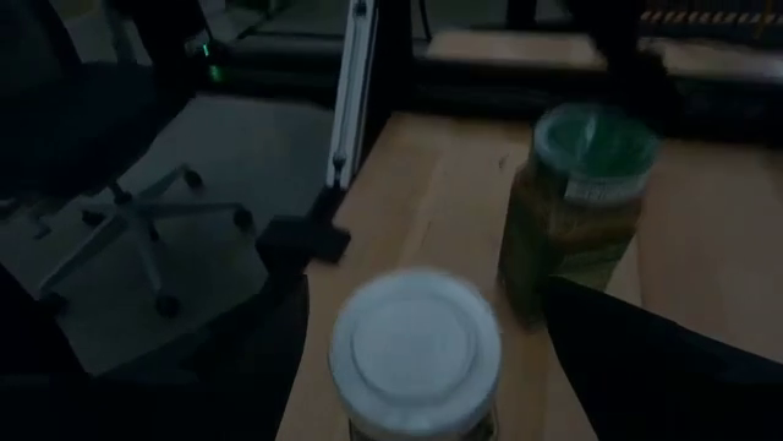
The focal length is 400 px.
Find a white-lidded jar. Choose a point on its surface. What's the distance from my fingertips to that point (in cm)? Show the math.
Where the fingertips would meet: at (434, 290), depth ≈ 10.9 cm
White-lidded jar: at (416, 353), depth ≈ 9.8 cm
Forward = object depth − fingertip depth = 9.8 − 10.9 = -1.1 cm
Right of the fingertips ≈ -0.5 cm
Down from the fingertips ≈ 1.4 cm
Distance = √(forward² + right² + down²) = √((-1.1)² + (-0.5)² + 1.4²) = 1.8 cm
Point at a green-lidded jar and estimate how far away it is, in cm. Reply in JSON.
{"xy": [575, 201], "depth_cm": 14.8}
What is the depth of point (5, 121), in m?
1.012
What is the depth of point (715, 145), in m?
0.301
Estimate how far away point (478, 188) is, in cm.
29.2
